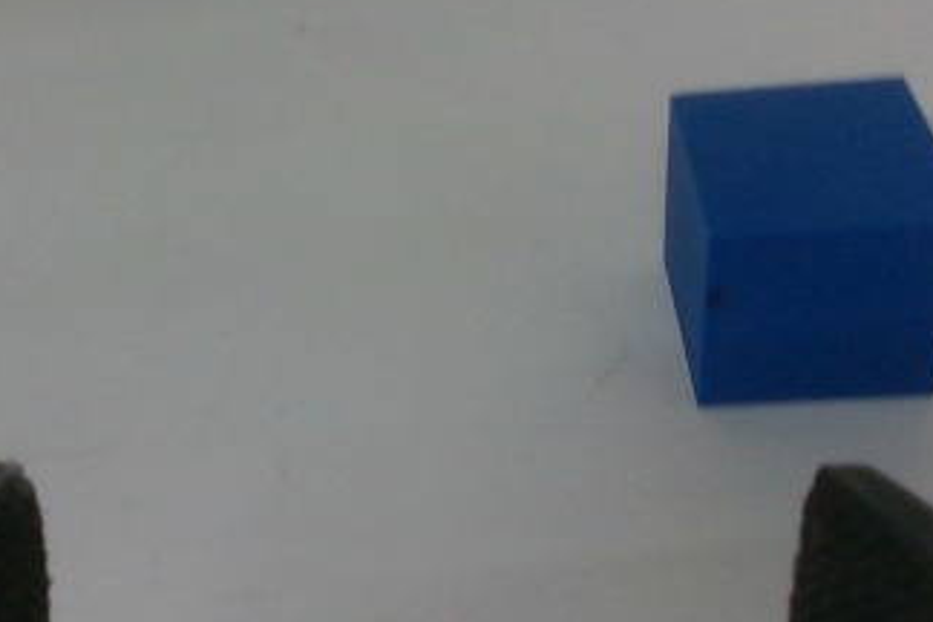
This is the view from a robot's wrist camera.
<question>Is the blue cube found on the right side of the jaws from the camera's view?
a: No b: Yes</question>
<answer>b</answer>
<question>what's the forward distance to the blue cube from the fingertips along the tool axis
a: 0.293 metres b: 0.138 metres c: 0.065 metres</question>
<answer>b</answer>
